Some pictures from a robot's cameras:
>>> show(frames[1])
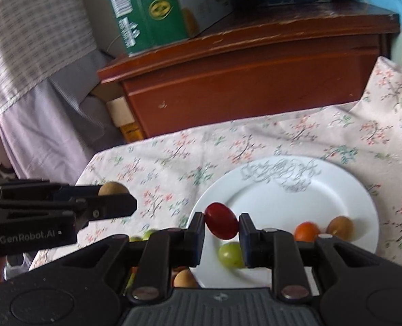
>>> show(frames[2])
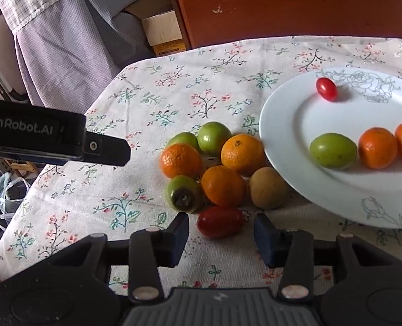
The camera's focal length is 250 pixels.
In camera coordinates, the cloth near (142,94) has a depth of 0.36 m.
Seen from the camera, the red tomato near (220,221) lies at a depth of 0.16 m.
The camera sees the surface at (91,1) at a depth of 0.44 m.
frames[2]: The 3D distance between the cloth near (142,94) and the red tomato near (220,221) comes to 0.26 m.
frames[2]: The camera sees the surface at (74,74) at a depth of 0.54 m.
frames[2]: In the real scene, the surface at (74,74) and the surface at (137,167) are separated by 0.44 m, point to point.
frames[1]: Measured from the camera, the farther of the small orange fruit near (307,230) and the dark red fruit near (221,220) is the small orange fruit.
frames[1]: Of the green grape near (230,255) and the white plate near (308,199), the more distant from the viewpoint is the white plate.
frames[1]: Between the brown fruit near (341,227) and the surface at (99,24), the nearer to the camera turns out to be the brown fruit near (341,227).
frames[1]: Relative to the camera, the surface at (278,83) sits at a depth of 0.37 m.
